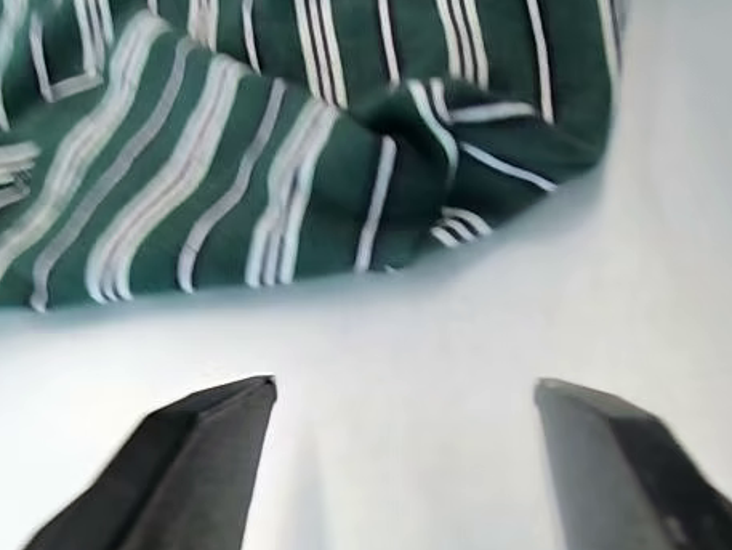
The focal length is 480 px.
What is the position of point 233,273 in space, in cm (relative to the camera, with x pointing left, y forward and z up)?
(4.0, 15.0, 0.0)

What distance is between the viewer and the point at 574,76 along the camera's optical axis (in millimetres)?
138

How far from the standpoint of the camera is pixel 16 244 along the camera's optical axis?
0.183 m

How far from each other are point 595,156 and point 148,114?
14.5cm

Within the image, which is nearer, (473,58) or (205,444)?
(205,444)

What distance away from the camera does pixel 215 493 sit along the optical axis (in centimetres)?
7.3

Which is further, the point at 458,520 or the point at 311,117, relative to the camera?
the point at 311,117

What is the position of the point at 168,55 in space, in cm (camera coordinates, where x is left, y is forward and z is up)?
(6.8, 18.3, 7.4)

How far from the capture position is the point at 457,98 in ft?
0.432

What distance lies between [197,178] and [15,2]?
138 mm

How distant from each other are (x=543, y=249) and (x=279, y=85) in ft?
0.313

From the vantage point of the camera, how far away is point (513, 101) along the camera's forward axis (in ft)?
0.442

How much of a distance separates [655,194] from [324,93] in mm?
99

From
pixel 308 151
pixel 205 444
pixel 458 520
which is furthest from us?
pixel 308 151

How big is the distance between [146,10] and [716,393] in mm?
220

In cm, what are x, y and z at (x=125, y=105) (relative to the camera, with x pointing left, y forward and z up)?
(8.5, 18.6, 5.9)

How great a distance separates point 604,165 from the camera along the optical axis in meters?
0.131

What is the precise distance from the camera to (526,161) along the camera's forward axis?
0.128 metres

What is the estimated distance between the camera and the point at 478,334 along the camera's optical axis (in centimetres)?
12.9

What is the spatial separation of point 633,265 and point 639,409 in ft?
0.194

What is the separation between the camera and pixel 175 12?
19.2cm

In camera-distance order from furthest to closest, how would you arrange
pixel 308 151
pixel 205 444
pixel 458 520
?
pixel 308 151 > pixel 458 520 > pixel 205 444

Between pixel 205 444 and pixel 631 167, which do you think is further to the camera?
pixel 631 167
